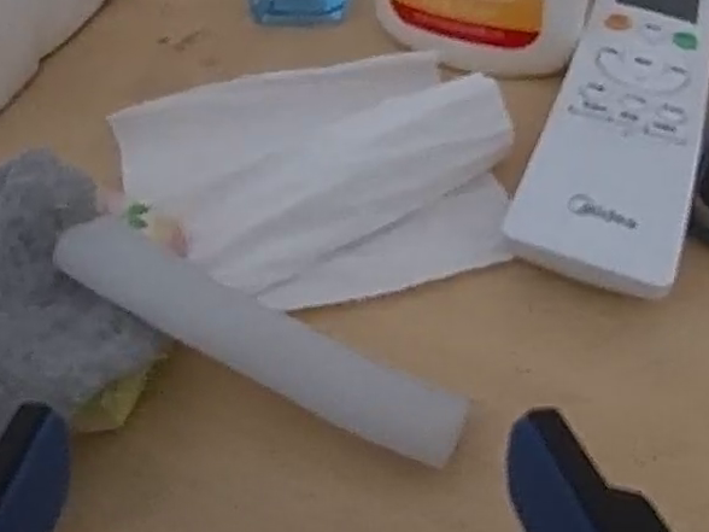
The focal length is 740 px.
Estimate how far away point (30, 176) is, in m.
0.196
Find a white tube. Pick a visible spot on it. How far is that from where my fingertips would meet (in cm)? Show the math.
Where the fingertips would meet: at (290, 427), depth ~ 12.9 cm
White tube: at (286, 357), depth ~ 17.2 cm
Forward = object depth - fingertip depth = 17.2 - 12.9 = 4.3 cm
Right of the fingertips ~ -0.1 cm
Down from the fingertips ~ -0.5 cm
Distance = sqrt(forward**2 + right**2 + down**2) = sqrt(4.3**2 + (-0.1)**2 + (-0.5)**2) = 4.3 cm
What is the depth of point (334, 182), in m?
0.208
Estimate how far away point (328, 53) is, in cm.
28.2
